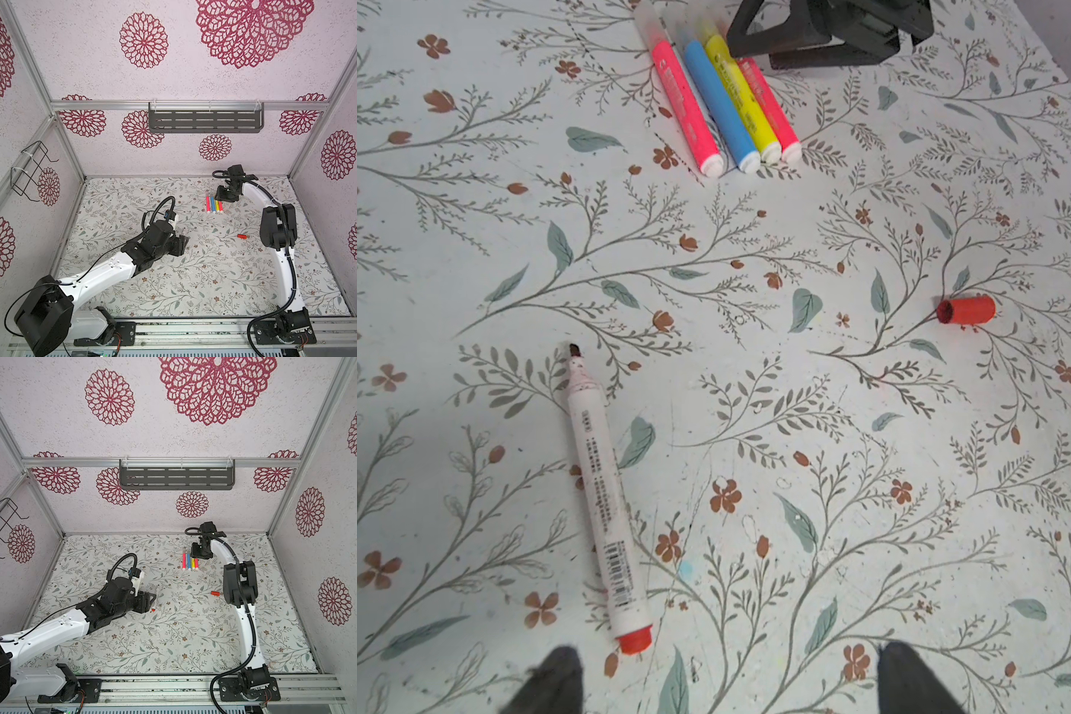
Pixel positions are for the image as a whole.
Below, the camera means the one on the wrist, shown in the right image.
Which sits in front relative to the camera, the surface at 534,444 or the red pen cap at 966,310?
the surface at 534,444
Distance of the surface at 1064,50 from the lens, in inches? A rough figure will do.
roughly 23 in
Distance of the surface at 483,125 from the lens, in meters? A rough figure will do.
roughly 0.30 m
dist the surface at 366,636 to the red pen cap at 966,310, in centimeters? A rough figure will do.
roughly 36 cm
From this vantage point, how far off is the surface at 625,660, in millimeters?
roughly 212 mm
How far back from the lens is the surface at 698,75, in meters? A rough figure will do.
roughly 0.36 m
